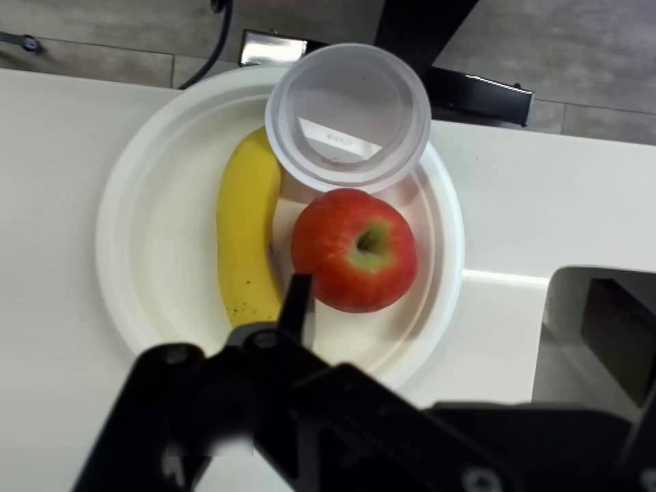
Input: Quick one: the spot at column 527, row 66 or the spot at column 152, row 253, which is farther out from the camera?
Output: the spot at column 527, row 66
Input: How far back is the spot at column 297, row 46 relative to the plate located at column 162, row 206, as seen by the camera in millimetres? Roughly is fine.
Output: 707 millimeters
Input: Find the distance between the spot at column 422, row 378 and the camera. Answer in millimetres. Roughly is fine.
Output: 333 millimeters
Input: Find the real distance, not the image one, between the spot at column 422, row 378 and the spot at column 297, row 46. Answer in millimetres. Roughly is fine.
Output: 868 millimeters
Input: between the spot at column 357, row 252 and the spot at column 503, row 322 which is further from camera
Output: the spot at column 503, row 322
